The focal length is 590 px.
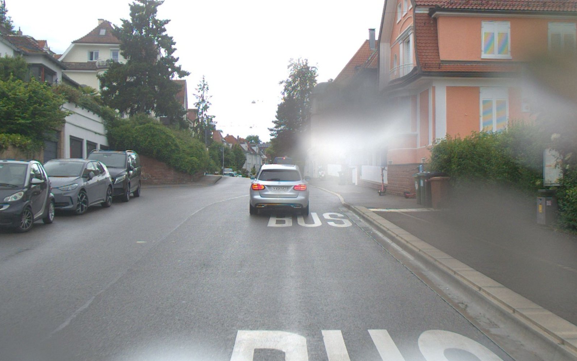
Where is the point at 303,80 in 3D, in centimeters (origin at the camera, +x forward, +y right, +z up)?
(6994, 176, 1139)

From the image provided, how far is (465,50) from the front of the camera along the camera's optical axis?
28.1m

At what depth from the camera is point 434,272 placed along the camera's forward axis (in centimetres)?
849

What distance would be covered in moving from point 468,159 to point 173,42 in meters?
34.3

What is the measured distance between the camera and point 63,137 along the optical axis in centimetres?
2938

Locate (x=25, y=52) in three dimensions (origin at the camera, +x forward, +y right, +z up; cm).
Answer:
(3582, -1602, 742)

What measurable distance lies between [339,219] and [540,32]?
711 inches

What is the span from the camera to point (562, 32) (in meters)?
28.4

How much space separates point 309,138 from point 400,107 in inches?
1502

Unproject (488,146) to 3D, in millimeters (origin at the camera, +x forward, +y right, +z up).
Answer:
(16399, 5614, 906)

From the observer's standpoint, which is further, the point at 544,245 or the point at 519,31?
the point at 519,31

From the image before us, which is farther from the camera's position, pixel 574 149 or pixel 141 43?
pixel 141 43

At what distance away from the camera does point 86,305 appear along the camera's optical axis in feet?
21.2

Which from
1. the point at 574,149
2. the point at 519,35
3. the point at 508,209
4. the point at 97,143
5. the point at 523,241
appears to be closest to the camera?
the point at 523,241

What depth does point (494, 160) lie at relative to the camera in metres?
15.5

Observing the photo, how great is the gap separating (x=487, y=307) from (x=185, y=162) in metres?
34.3

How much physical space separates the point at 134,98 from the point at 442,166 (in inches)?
1213

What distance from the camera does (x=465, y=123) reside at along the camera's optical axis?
2813 centimetres

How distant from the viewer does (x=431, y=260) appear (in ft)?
29.3

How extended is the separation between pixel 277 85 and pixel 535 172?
5803cm

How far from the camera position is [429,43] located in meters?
28.3

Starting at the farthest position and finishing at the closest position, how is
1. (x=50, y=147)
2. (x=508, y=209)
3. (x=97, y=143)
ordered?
1. (x=97, y=143)
2. (x=50, y=147)
3. (x=508, y=209)

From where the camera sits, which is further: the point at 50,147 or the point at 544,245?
the point at 50,147
